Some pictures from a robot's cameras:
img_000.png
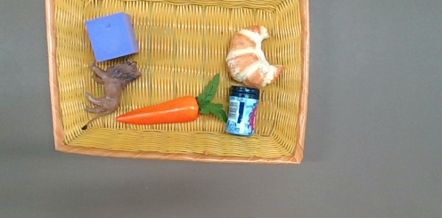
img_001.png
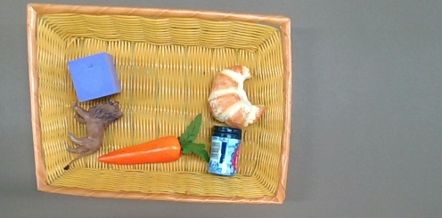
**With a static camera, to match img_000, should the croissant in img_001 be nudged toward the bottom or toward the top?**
toward the top

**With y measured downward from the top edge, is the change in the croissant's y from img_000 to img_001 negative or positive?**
positive

